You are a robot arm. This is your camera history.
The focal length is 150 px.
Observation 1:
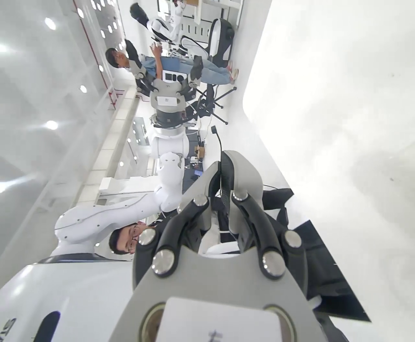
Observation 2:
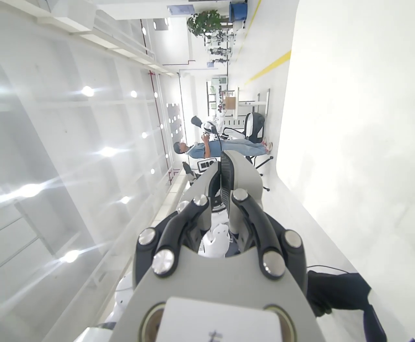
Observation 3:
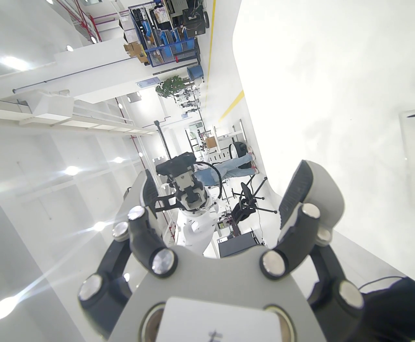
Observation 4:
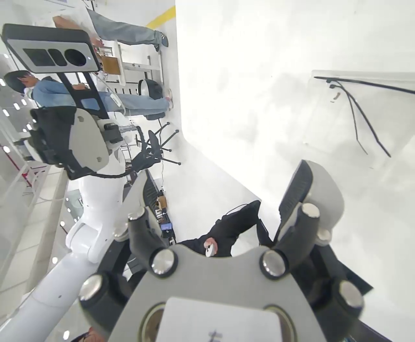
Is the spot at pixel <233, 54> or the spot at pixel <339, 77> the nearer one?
the spot at pixel <339, 77>

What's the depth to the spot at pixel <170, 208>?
4.15 m

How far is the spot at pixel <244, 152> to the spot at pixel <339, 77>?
0.19 m

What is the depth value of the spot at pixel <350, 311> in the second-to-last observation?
0.05 m

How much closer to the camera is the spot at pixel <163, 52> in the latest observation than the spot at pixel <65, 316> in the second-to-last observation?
0.74 m

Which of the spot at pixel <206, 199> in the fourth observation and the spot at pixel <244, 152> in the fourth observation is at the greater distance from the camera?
the spot at pixel <206, 199> in the fourth observation

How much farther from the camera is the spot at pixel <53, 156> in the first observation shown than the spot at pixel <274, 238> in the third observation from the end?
3.31 m

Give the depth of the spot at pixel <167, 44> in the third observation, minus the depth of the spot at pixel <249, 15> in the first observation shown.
2.10 m

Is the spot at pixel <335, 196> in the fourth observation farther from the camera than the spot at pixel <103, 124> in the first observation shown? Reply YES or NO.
NO

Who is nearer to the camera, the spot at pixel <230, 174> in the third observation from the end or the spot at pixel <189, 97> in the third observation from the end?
the spot at pixel <230, 174> in the third observation from the end

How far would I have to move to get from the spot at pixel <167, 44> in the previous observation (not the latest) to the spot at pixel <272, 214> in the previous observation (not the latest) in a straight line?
5.03 m

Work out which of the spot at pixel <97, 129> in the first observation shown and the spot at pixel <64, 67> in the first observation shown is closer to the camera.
the spot at pixel <64, 67> in the first observation shown

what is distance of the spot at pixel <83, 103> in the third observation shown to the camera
4.75 m

